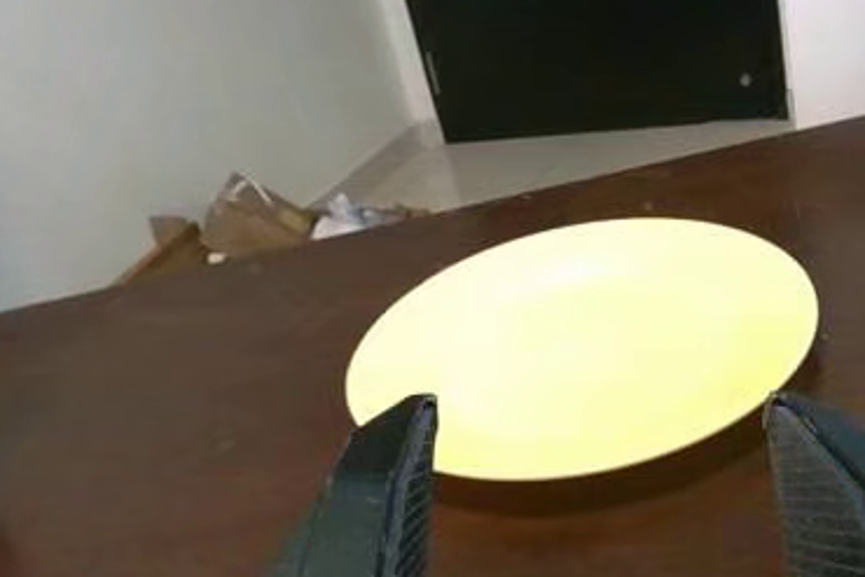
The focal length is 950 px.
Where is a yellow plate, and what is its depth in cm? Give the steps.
Position in the image: (578, 349)
Edges: (346, 392), (818, 306)
Span in pixels = sqrt((818 - 346)^2 + (392 - 306)^2) = 480 px
Physical span ≈ 20.3 cm
Distance from the camera = focal length * physical span / span in pixels = 950 * 20.3 / 480 = 40.2 cm
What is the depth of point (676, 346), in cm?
41.5
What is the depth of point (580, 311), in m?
0.467
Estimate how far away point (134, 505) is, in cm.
41.1
